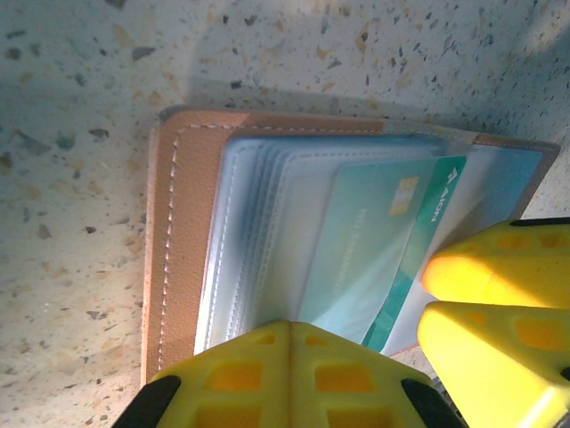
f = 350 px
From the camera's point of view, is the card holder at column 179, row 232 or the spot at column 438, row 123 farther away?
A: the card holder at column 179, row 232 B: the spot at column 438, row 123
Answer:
B: the spot at column 438, row 123
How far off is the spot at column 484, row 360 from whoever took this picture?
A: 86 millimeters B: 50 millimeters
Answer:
A: 86 millimeters
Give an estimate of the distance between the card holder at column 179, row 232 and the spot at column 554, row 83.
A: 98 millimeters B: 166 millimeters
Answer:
B: 166 millimeters
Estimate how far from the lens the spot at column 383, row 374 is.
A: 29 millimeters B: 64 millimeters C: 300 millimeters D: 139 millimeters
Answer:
B: 64 millimeters
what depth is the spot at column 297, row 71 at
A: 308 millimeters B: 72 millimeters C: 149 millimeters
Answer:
B: 72 millimeters
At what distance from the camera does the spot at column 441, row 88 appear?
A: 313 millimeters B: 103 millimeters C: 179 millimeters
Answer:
B: 103 millimeters
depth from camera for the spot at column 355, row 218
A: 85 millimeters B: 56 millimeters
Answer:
A: 85 millimeters
